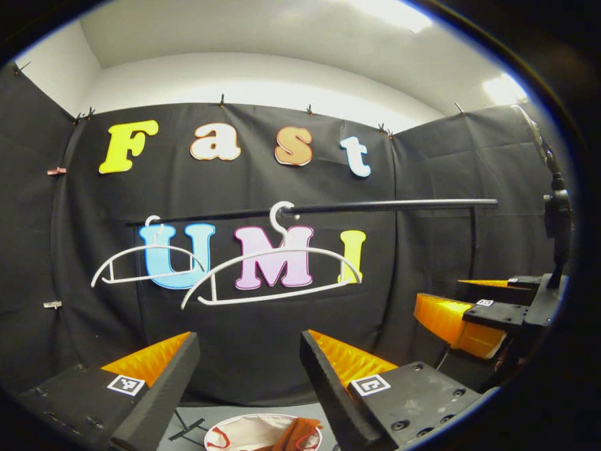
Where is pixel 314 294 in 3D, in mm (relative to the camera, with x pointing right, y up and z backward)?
(75, -356, -951)

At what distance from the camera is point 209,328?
2.491 ft

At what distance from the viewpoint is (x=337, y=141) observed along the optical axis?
44.48 inches

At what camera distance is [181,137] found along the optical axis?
83.4 centimetres

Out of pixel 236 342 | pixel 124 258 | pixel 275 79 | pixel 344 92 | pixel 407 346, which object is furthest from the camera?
pixel 344 92

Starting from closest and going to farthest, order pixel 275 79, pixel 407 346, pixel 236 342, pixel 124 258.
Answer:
pixel 124 258
pixel 236 342
pixel 407 346
pixel 275 79

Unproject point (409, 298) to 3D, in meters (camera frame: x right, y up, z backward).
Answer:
(0.656, -0.450, -1.062)

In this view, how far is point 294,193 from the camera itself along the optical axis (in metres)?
1.015

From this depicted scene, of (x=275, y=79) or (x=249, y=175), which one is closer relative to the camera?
(x=249, y=175)

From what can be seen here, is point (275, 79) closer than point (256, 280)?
No

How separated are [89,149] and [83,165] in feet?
0.346

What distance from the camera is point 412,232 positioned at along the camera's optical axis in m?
1.138

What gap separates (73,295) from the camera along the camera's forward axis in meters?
0.504

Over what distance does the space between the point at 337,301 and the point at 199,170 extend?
962mm

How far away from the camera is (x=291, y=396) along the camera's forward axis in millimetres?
872

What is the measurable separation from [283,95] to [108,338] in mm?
1998

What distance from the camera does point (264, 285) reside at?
87.4 cm

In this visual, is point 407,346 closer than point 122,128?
No

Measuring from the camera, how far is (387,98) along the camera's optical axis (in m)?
1.666

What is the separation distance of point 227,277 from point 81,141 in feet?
3.750

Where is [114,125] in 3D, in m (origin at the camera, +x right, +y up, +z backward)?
(-0.897, 0.626, -0.681)

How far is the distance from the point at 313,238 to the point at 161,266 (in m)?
0.685

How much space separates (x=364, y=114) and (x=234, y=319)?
1.821 m
